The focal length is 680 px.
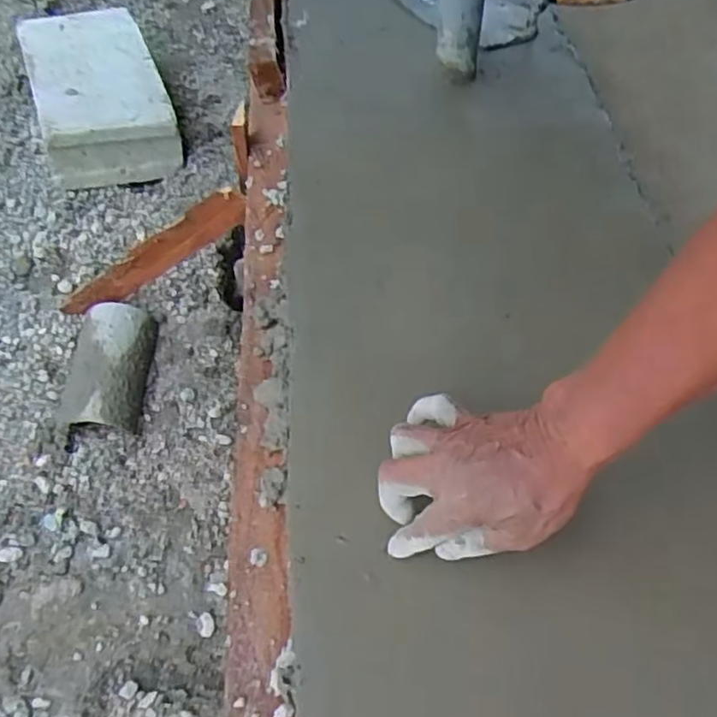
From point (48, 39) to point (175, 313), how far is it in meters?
0.563

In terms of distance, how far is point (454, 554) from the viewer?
433 mm

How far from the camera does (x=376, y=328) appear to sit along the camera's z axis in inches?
22.54

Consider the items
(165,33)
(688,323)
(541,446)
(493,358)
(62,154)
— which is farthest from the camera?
(165,33)

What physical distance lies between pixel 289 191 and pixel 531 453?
0.403m

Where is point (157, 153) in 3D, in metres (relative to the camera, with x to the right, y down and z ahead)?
(-0.306, -0.313, 1.046)

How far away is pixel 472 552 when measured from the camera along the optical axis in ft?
1.399

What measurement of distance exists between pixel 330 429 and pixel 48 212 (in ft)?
2.314

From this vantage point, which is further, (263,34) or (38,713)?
(263,34)

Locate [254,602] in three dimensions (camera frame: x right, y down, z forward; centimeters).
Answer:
(-7.7, 18.1, 50.7)

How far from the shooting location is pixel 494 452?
411 millimetres

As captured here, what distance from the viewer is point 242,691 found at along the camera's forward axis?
473 mm

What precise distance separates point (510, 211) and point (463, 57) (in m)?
0.201

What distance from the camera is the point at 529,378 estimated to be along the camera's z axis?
0.545 meters

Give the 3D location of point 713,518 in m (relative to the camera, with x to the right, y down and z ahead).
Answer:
(0.248, 0.111, 0.472)

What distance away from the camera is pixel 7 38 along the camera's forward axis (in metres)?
1.202

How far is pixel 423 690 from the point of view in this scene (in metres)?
0.420

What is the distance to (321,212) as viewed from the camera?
0.672 m

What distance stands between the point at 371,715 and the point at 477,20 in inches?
26.18

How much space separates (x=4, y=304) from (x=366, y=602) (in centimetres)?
70.4

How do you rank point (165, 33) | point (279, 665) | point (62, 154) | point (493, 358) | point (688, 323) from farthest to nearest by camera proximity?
point (165, 33) → point (62, 154) → point (493, 358) → point (279, 665) → point (688, 323)

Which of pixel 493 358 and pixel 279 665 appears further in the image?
pixel 493 358
